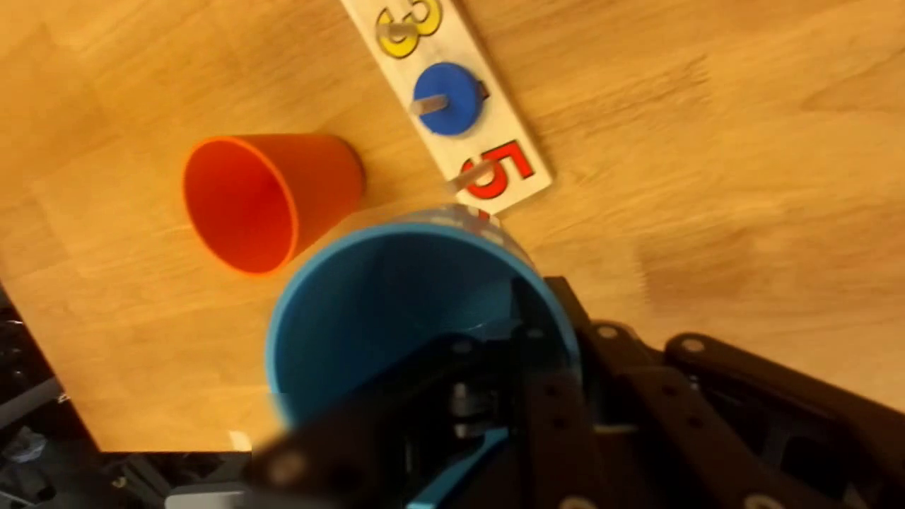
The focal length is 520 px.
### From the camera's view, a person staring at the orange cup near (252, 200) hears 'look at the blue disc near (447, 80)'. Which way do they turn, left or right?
right

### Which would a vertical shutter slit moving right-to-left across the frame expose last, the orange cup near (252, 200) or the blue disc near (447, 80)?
the orange cup

